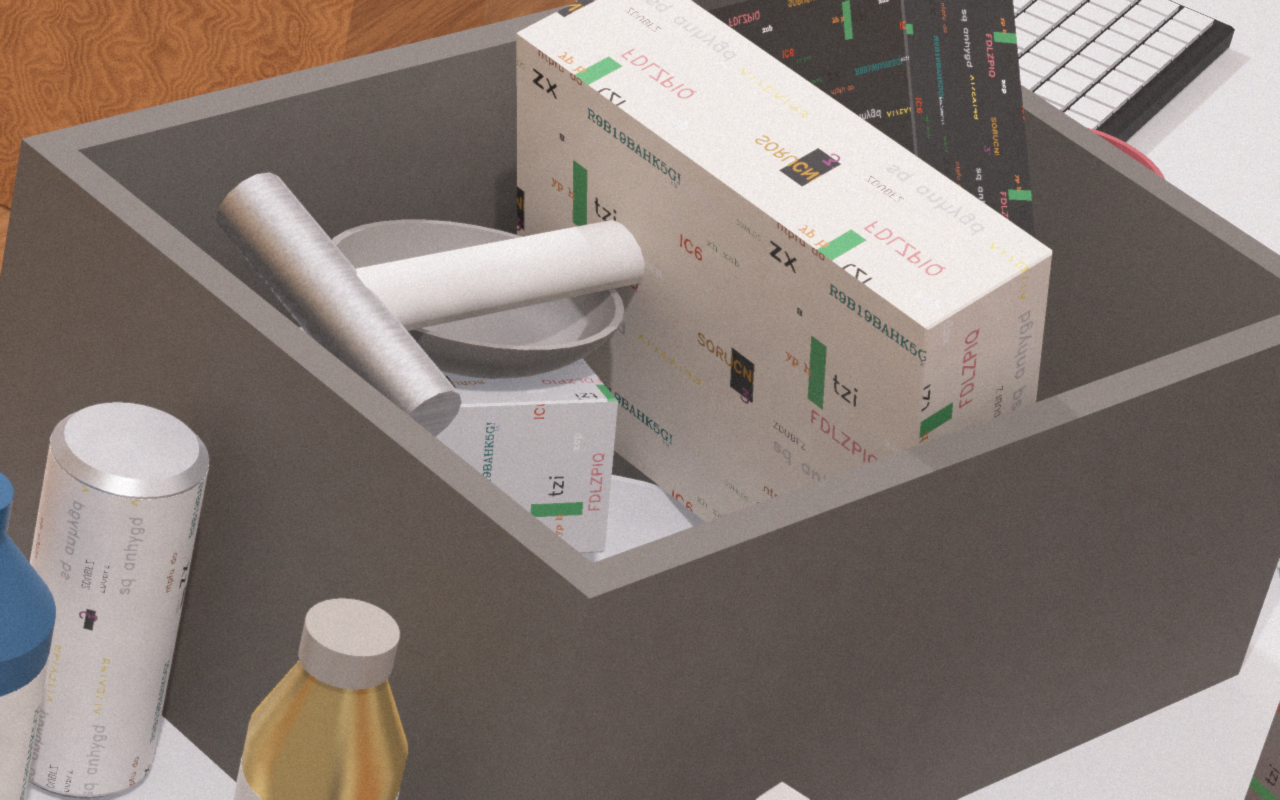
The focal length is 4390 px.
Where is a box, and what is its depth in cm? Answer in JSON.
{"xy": [766, 258], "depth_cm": 152.9}
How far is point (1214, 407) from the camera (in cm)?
159.1
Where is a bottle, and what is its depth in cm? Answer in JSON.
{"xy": [330, 714], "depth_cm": 137.3}
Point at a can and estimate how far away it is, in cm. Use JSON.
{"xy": [112, 589], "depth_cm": 145.5}
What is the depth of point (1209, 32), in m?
2.17
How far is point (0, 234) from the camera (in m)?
2.99
